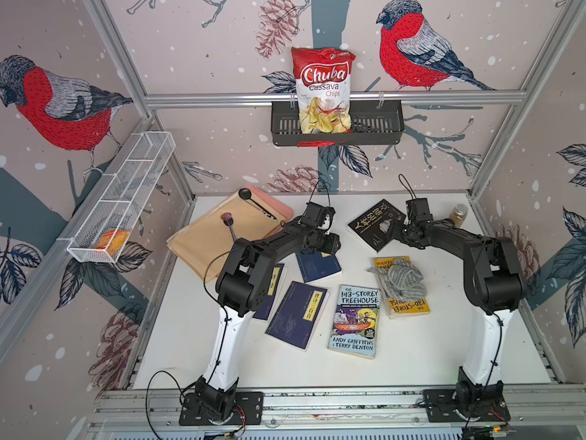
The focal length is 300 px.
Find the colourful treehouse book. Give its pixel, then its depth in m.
(356, 309), 0.889 m
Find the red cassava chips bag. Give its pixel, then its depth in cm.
(323, 90), 83.3 cm
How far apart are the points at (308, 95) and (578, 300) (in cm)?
91.9
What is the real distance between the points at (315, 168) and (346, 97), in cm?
39.1
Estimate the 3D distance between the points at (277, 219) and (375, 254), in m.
0.390
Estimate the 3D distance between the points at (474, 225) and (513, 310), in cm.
61.5
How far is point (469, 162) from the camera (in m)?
1.203
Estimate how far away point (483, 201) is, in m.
1.261
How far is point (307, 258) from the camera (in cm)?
102.7
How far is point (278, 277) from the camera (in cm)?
94.6
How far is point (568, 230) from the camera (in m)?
0.816
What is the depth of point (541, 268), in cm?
91.6
